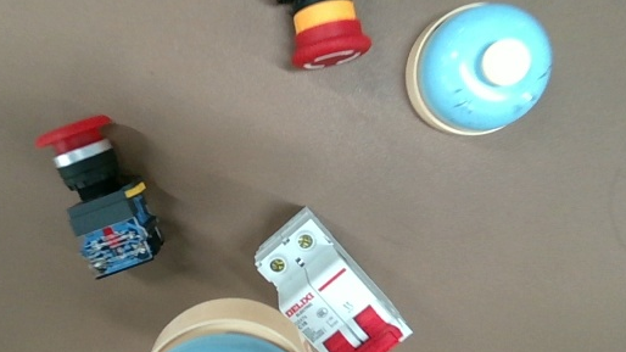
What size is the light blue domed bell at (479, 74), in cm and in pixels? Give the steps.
True span ≈ 5.9 cm
Edges: (479, 4), (479, 134)
Span in the image = 134 - 4 = 130 px
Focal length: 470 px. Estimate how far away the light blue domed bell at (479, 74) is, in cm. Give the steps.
Depth = focal length × true span / span in the image = 470 × 5.9 / 130 = 21.3 cm
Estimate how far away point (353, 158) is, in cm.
25.5
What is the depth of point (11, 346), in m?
0.281
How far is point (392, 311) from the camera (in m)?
0.206
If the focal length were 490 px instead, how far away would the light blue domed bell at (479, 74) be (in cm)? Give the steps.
Depth = focal length × true span / span in the image = 490 × 5.9 / 130 = 22.2 cm
